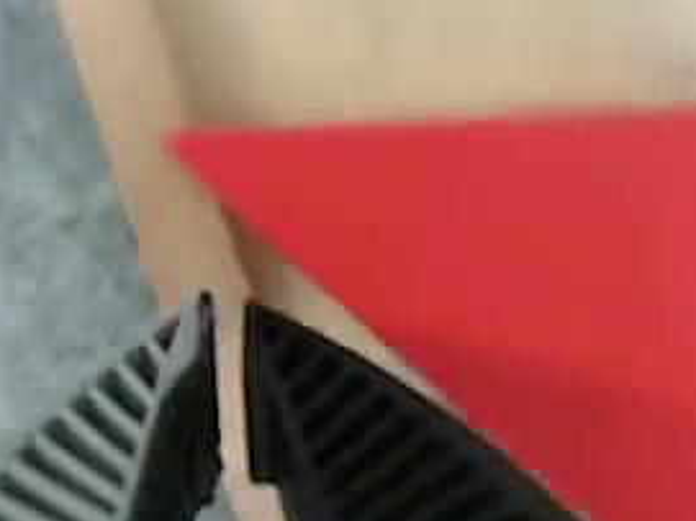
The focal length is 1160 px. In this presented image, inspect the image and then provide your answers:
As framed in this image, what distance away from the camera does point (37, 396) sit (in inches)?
5.43

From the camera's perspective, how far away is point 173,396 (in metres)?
0.11

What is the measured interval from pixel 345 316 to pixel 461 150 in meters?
0.03

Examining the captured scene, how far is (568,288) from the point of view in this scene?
0.430ft

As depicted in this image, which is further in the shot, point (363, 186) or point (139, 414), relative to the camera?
point (363, 186)

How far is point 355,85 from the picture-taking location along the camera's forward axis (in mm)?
129

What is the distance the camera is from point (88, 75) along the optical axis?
12.4 centimetres

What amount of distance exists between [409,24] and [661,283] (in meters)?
0.04

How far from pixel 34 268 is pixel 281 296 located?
0.094 feet

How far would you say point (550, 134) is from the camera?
12.8cm

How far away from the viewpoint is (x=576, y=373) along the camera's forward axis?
0.438 ft

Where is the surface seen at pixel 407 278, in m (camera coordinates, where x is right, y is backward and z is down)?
(0.007, -0.130, 0.002)

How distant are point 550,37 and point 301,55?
0.093 ft

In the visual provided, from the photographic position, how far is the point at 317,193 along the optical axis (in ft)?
0.42

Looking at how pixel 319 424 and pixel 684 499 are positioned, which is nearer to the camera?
pixel 319 424

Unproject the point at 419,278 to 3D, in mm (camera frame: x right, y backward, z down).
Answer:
(8, -130, 2)

